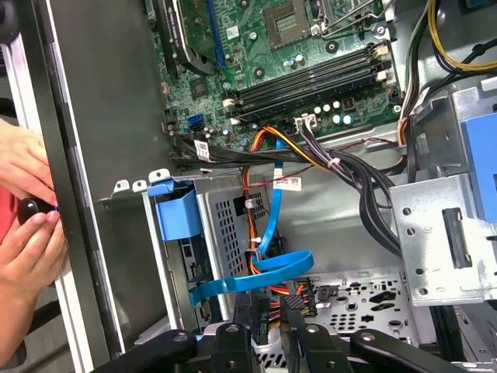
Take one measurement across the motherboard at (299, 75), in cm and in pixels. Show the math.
Real span ≈ 25.4 cm
Edges: (161, 75), (395, 75)
Span in the image = 395 − 161 = 234 px
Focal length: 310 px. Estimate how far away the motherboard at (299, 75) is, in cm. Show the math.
Distance from the camera = focal length × real span ÷ span in the image = 310 × 25.4 ÷ 234 = 33.6 cm
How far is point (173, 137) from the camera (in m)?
0.363
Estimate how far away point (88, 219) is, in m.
0.220
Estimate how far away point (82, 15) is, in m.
0.259
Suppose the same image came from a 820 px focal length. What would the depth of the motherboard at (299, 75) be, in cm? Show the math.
Distance from the camera = focal length × real span ÷ span in the image = 820 × 25.4 ÷ 234 = 89.0 cm
